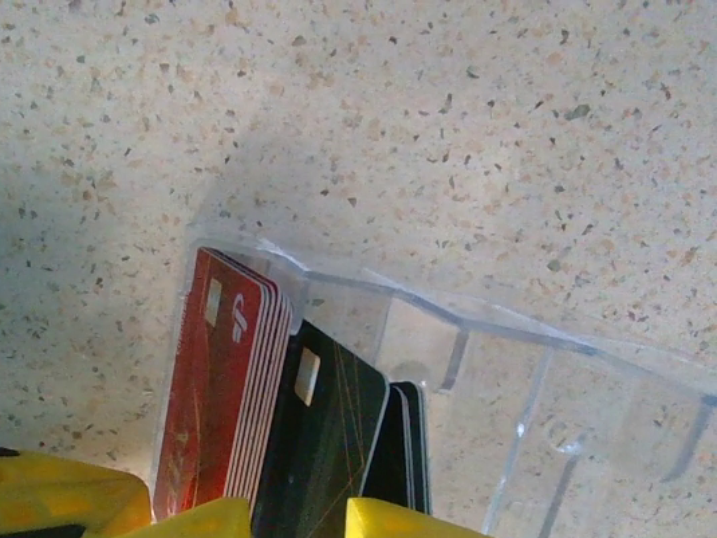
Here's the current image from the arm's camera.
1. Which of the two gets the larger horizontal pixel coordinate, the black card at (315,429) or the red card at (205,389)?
the black card
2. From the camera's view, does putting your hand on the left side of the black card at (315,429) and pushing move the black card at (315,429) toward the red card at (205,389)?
no
